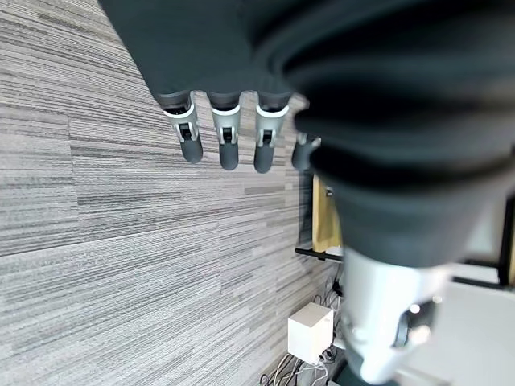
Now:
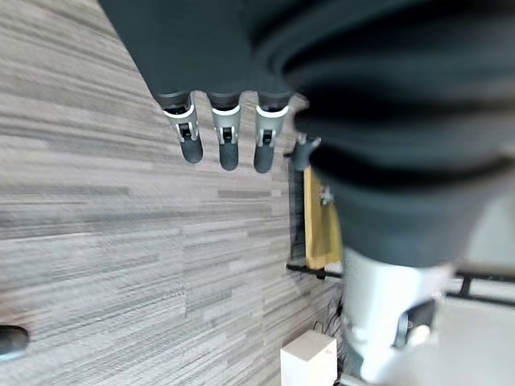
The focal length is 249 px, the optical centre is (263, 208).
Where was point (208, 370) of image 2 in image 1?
[236, 334]
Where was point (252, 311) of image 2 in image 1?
[268, 288]
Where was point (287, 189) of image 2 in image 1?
[298, 182]
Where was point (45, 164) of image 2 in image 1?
[125, 178]
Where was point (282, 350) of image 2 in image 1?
[289, 318]
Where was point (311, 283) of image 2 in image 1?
[314, 263]
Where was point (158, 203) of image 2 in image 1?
[202, 202]
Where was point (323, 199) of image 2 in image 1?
[328, 190]
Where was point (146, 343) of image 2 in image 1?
[194, 314]
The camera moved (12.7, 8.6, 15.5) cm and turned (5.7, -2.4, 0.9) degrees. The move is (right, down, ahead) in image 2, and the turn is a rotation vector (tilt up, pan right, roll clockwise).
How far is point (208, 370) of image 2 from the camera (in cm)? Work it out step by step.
Same point in image 1: (236, 334)
Lens distortion: small
Corrected for the turn = (236, 334) rotated by (-5.7, 2.4, -0.9) degrees = (248, 367)
Shift in x = 248 − 208 = 40 px
Pixels from centre = 248 − 263 = -15 px
Depth = (focal length × move right − pixels from centre × move ahead) ÷ shift = (249 × 12.7 − (-15) × 15.5) ÷ 40 = (3162.3 − (-232.5)) ÷ 40 = 3394.8 ÷ 40 = 84.9 cm
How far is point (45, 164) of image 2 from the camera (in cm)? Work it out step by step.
Same point in image 1: (125, 178)
Lens distortion: small
Corrected for the turn = (125, 178) rotated by (-5.7, 2.4, -0.9) degrees = (139, 205)
Shift in x = 139 − 45 = 94 px
Pixels from centre = 139 − 263 = -124 px
Depth = (focal length × move right − pixels from centre × move ahead) ÷ shift = (249 × 12.7 − (-124) × 15.5) ÷ 94 = (3162.3 − (-1922)) ÷ 94 = 5084.3 ÷ 94 = 54.1 cm
